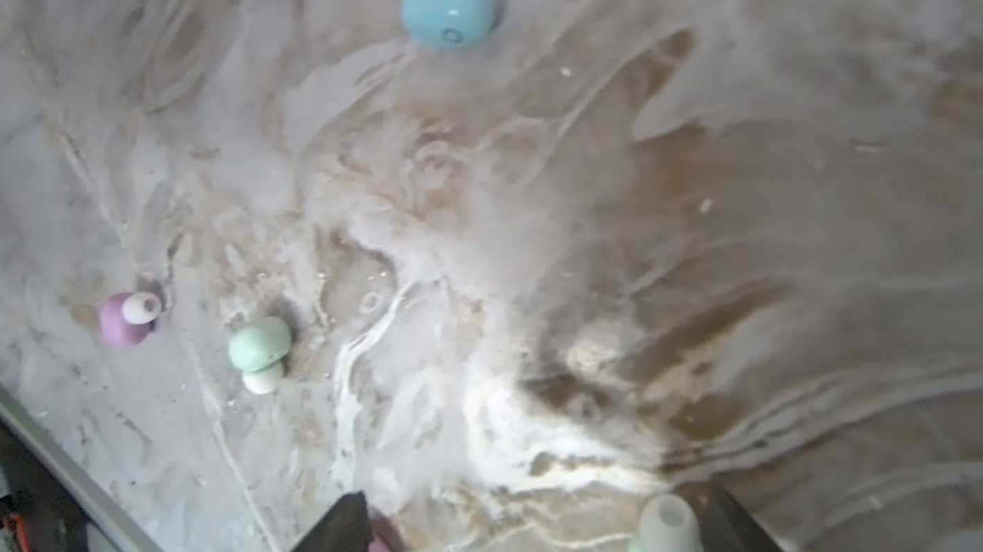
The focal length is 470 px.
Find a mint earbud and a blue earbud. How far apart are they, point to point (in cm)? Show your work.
Mint earbud: at (259, 348), depth ≈ 15.1 cm
Blue earbud: at (448, 4), depth ≈ 9.9 cm
Offset in the image plane ≈ 10.5 cm
Depth offset = 15.1 − 9.9 = 5.2 cm
Straight-line distance = √(offset in the image plane² + depth offset²) = √(10.5² + 5.2²) = 11.7 cm
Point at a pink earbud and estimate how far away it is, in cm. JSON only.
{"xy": [118, 324], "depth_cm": 18.9}
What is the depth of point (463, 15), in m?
0.099
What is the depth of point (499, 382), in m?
0.125
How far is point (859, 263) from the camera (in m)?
0.085
